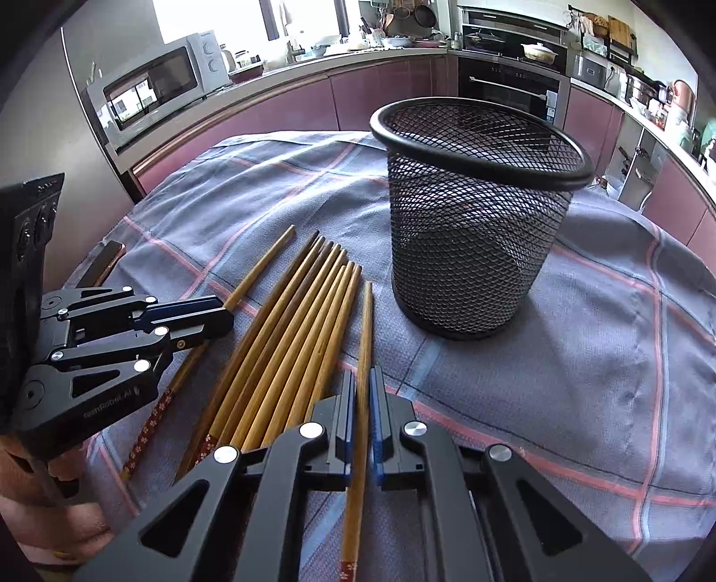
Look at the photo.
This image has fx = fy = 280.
What is the depth value of the spot at (x=268, y=348)?
14.6 cm

Need depth of the spot at (x=244, y=365) from the camera.
13.9 cm

camera to the spot at (x=407, y=162) distance pls
8.0 cm

Between the spot at (x=274, y=420) and the spot at (x=235, y=451), which is at greater depth?
the spot at (x=274, y=420)

distance camera the spot at (x=239, y=431)
11.9 cm

Find the real distance, not the image one, between the spot at (x=274, y=420) and the spot at (x=244, y=365).
3.7 cm

i need the depth for the spot at (x=280, y=240)
19.4 cm

distance from the spot at (x=280, y=240) to the spot at (x=235, y=451)?
16.0 cm

